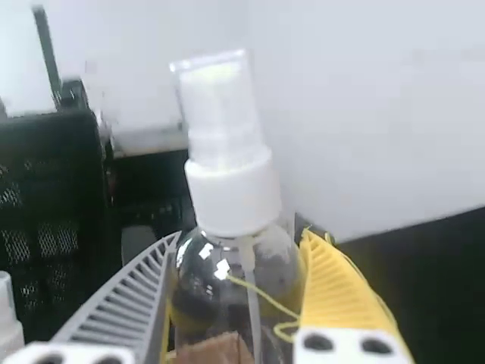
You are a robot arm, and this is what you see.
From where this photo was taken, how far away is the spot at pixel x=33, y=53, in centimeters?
151.9cm
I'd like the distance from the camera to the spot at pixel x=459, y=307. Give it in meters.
0.359m
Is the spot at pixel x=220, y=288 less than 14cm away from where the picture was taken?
Yes
